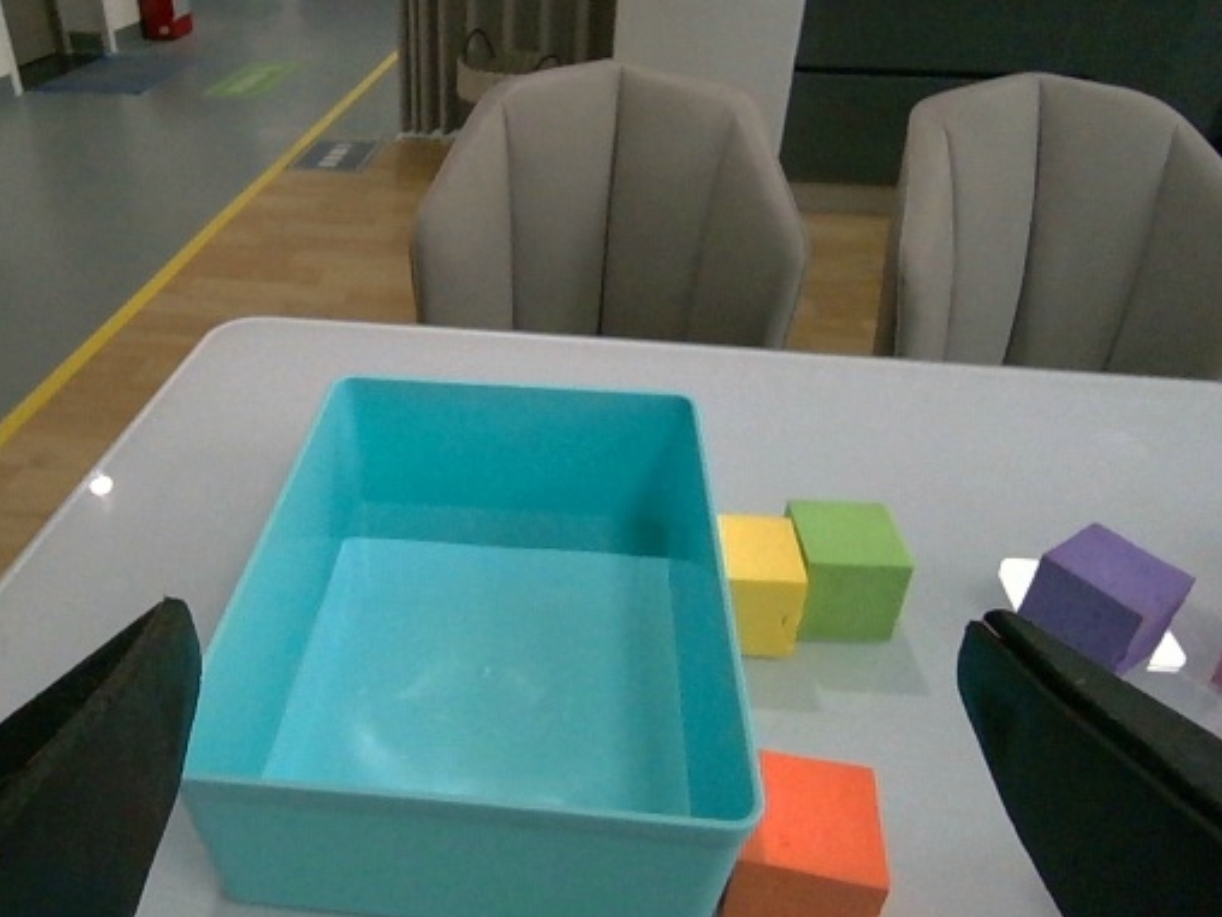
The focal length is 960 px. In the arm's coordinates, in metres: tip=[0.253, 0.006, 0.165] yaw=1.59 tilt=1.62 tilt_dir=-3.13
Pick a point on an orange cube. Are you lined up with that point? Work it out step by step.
Orange cube: at (809, 886)
Going straight down, the gripper lands: below the image
Offset right in the image ≈ 0.133 m
Offset up in the image ≈ 0.182 m
Image right, in the arm's axes = (cos(yaw), sin(yaw)) = (cos(1.59), sin(1.59)) = (-0.019, 1.000)
Image up, in the arm's axes = (-sin(yaw), cos(yaw)) = (-1.000, -0.019)
Move = offset right × image right + offset up × image up = 0.133 × (-0.019, 1.000) + 0.182 × (-1.000, -0.019) = (-0.185, 0.130) m
Target = tip + move = (0.253, 0.006) + (-0.185, 0.130) = (0.068, 0.136) m
Length of the move = √((-0.185)² + 0.130²) = 0.226 m
Lined up (within 0.02 m)? 0.226 ≥ 0.02, so no
